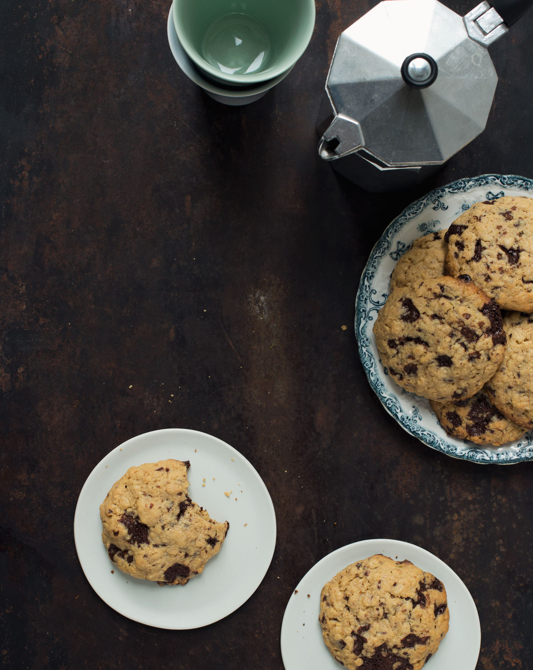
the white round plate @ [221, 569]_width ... 14 cm.
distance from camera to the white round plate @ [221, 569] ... 44 cm.
